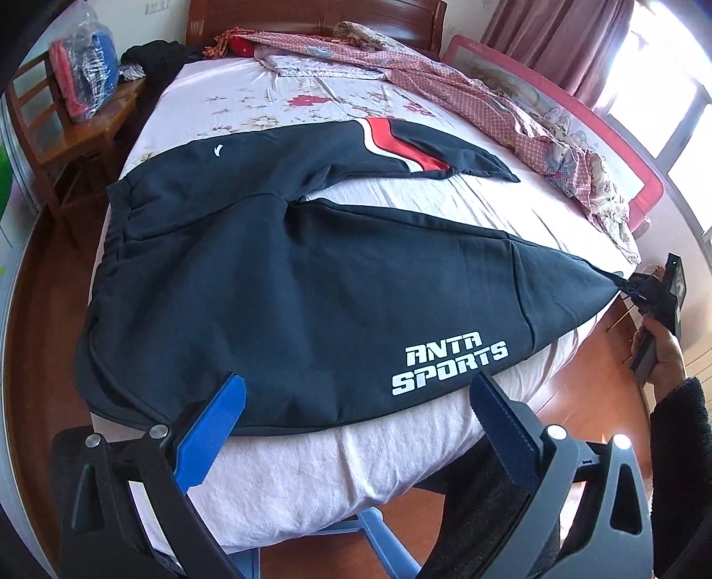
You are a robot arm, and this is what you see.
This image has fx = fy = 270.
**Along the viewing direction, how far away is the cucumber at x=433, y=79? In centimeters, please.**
Can't see any cucumber.

**Between pixel x=358, y=266 and pixel x=259, y=126, how far is it? In centimeters, please.**
37.7

**Which is at a greater distance from the camera, pixel x=489, y=251 or pixel x=145, y=187?**
pixel x=489, y=251

